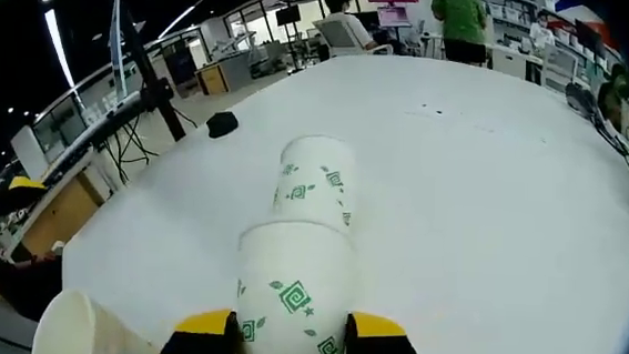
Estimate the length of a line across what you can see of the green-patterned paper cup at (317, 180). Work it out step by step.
Real size ≈ 4.8 cm
Opposite edges: (280, 174), (355, 187)
Size in the image = √((355 - 280)² + (187 - 174)²) = 76 px
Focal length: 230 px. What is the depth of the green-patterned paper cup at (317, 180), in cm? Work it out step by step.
Distance = focal length × real size / size in the image = 230 × 4.8 / 76 = 14.5 cm
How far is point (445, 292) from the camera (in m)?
0.128
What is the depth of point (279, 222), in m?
0.111
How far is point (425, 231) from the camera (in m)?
0.170
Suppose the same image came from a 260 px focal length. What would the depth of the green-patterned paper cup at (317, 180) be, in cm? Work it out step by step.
Distance = focal length × real size / size in the image = 260 × 4.8 / 76 = 16.4 cm
